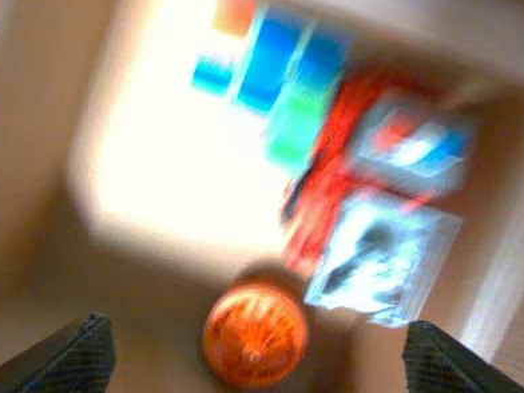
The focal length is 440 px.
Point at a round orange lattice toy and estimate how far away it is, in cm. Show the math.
Location: (254, 334)
Edges: (238, 386), (271, 287)
Size in pixels = sqrt((271 - 238)^2 + (386 - 287)^2) = 104 px
Real size ≈ 5.3 cm
Distance from the camera = focal length * real size / size in pixels = 440 * 5.3 / 104 = 22.4 cm
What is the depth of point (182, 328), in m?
0.241
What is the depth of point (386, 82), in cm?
16.8
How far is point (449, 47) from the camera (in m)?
0.155
